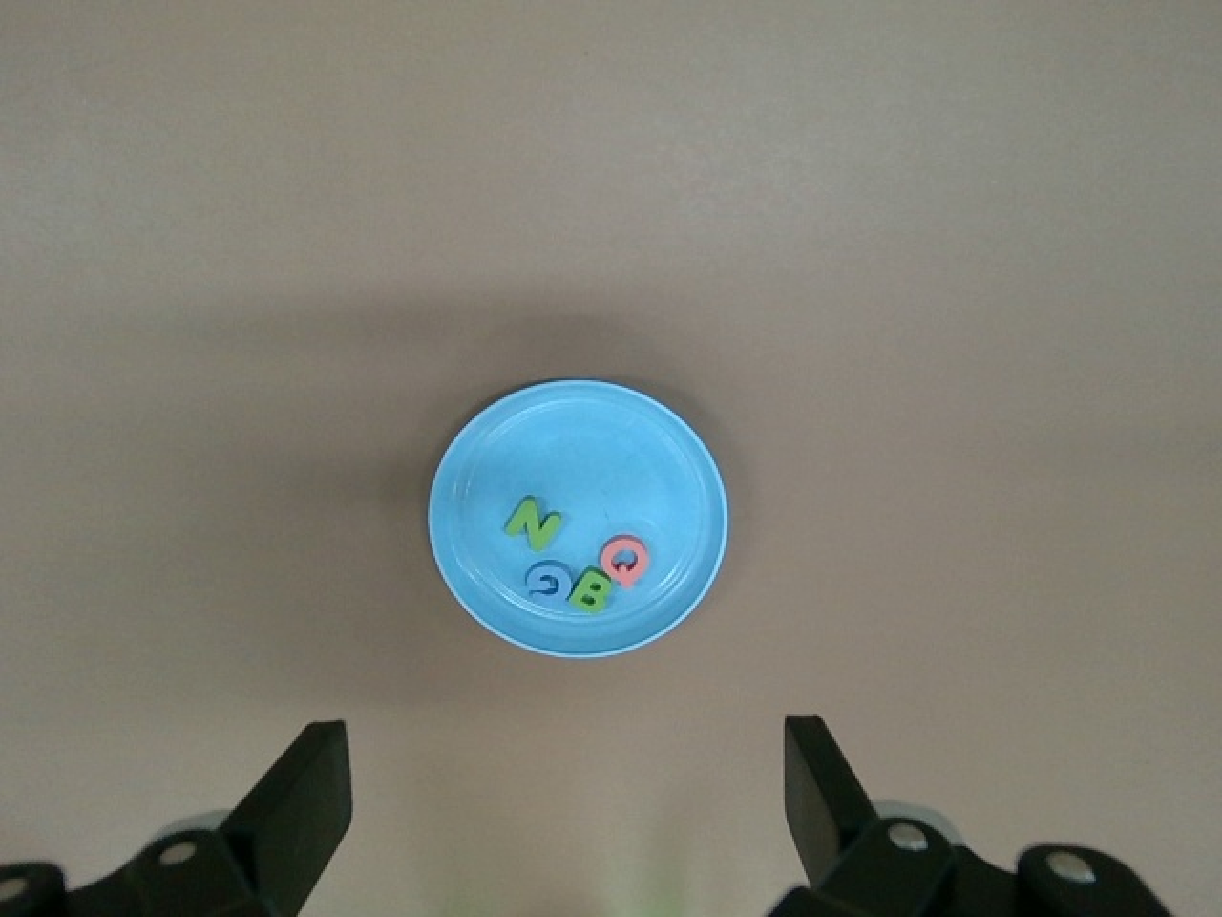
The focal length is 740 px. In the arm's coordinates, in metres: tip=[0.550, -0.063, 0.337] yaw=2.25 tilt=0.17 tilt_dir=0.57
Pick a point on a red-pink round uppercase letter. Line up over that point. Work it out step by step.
Red-pink round uppercase letter: pixel (625, 572)
Where the gripper would land: (602, 407)
Gap right in the picture ≈ 0.014 m
Gap up in the picture ≈ -0.117 m
Picture right, in the arm's axes = (cos(yaw), sin(yaw)) = (cos(2.25), sin(2.25)) = (-0.628, 0.778)
Picture up, in the arm's axes = (-sin(yaw), cos(yaw)) = (-0.778, -0.628)
Move = gap right · picture right + gap up · picture up = 0.014 · (-0.628, 0.778) + (-0.117) · (-0.778, -0.628) = (0.082, 0.084) m
Goal = tip + move = (0.550, -0.063) + (0.082, 0.084) = (0.632, 0.021) m
Length of the move = √(0.082² + 0.084²) = 0.117 m
Lined up before the move (within 0.02 m)? 0.117 ≥ 0.02, so no
